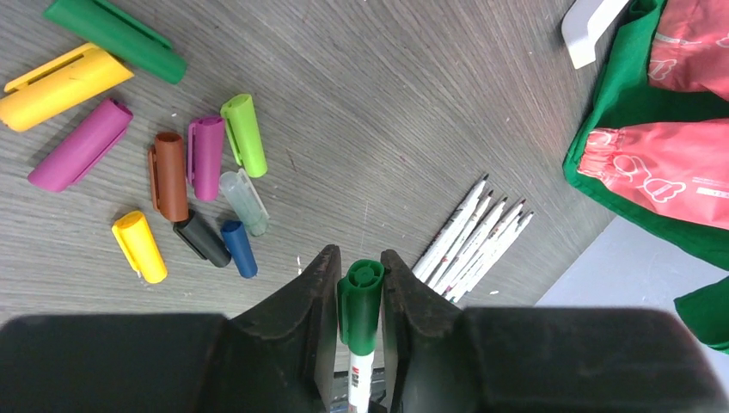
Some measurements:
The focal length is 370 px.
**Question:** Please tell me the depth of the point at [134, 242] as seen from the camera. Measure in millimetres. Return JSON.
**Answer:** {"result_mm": 170}

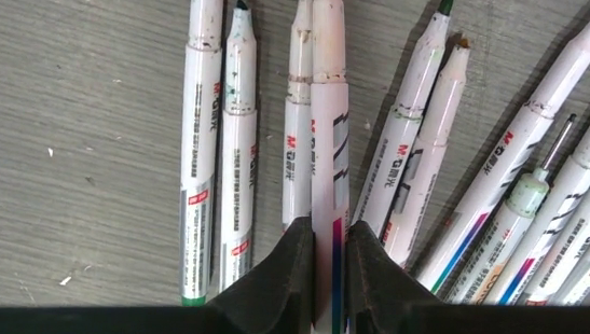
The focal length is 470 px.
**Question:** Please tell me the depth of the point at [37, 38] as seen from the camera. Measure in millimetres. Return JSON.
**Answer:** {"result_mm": 142}

